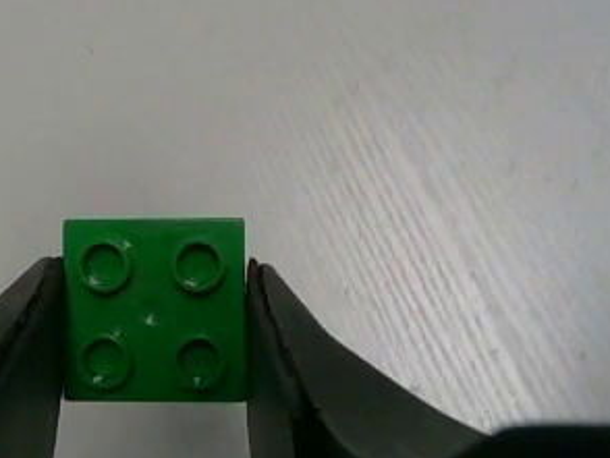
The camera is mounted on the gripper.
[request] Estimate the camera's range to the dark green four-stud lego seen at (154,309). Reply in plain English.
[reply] Roughly 0.134 metres.
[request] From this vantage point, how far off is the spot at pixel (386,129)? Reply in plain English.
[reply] Its depth is about 0.334 metres.
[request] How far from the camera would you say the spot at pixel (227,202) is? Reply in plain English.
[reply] About 0.332 metres.
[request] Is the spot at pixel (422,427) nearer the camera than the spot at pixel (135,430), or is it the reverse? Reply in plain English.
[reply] The spot at pixel (422,427).
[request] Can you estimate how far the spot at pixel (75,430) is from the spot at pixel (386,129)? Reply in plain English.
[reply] roughly 0.174 metres
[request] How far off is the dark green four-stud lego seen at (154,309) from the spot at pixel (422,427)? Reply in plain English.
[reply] My estimate is 0.065 metres.
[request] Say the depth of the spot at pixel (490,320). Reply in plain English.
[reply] It's 0.321 metres away.
